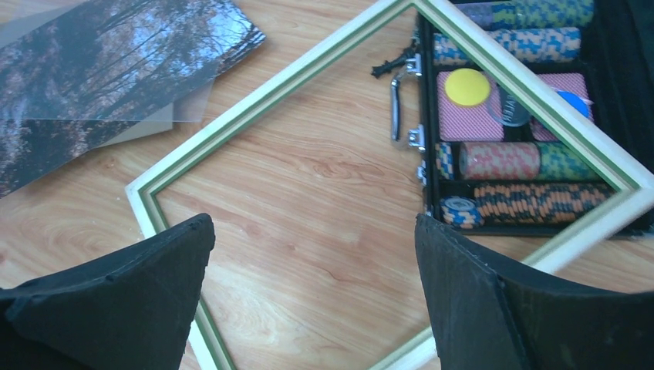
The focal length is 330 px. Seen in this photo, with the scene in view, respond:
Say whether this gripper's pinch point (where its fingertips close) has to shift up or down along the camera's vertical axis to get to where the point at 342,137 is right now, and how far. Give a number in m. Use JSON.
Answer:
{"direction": "up", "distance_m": 0.074}

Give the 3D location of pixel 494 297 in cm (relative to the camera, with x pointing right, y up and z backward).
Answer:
(4.0, -2.7, -7.7)

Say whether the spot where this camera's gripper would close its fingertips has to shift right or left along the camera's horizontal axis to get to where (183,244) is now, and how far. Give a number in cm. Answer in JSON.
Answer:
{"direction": "left", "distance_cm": 4.4}

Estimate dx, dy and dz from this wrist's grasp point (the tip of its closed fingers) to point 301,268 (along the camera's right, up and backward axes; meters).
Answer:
(-0.018, -0.075, -0.209)

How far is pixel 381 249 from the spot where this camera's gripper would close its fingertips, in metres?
0.222

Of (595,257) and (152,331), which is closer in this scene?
(152,331)

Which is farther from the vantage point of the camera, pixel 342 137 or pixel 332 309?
pixel 342 137

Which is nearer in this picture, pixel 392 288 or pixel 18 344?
pixel 18 344

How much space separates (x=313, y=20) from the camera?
0.474 meters

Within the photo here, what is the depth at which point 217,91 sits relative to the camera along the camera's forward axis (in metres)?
0.453

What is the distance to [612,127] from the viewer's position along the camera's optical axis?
338mm

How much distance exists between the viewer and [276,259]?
36.5 centimetres

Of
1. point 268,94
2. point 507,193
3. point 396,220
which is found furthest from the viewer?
point 268,94

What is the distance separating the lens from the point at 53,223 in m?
0.415

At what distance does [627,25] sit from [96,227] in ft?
2.144

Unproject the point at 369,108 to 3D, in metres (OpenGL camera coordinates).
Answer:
(0.058, 0.093, -0.414)

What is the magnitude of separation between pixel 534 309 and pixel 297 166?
34.7 cm

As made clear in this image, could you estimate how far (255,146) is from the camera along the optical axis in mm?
416

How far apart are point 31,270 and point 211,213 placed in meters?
0.232

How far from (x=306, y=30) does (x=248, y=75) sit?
0.106 meters

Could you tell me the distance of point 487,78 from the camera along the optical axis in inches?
15.01

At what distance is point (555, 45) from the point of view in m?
0.365

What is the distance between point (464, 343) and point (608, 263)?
331mm

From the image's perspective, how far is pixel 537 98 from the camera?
31.8 cm

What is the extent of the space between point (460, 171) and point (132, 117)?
408mm

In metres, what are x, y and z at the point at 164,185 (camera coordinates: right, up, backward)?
(-0.196, -0.003, -0.406)

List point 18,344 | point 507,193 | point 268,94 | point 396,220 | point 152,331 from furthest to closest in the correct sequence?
point 268,94
point 396,220
point 507,193
point 152,331
point 18,344
